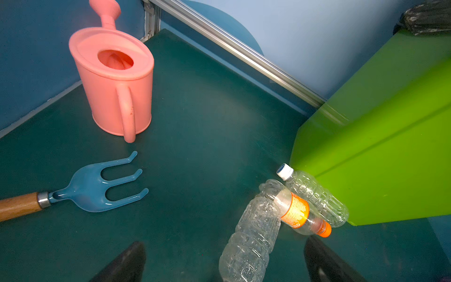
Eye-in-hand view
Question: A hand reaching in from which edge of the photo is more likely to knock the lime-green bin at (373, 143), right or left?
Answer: right

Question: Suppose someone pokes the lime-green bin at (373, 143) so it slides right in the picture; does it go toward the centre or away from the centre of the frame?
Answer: away from the centre

